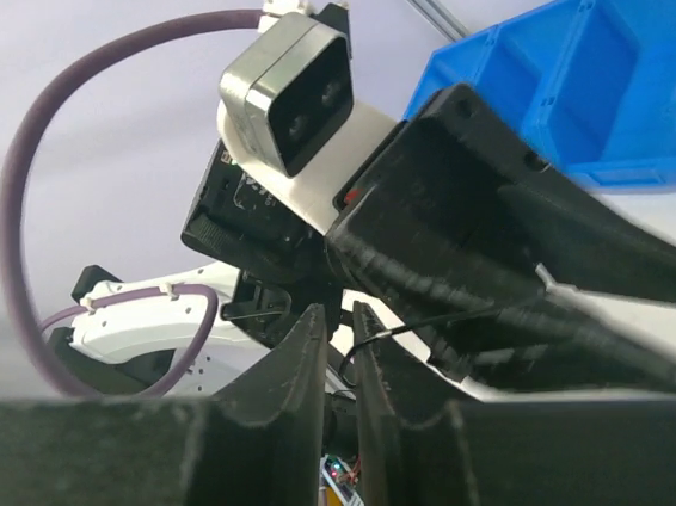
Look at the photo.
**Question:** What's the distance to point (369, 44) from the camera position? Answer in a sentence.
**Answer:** It's roughly 90.1cm from the lens.

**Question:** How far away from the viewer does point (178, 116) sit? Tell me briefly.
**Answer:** Close to 77.7cm.

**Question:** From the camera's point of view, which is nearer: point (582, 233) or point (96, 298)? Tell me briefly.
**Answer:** Point (582, 233).

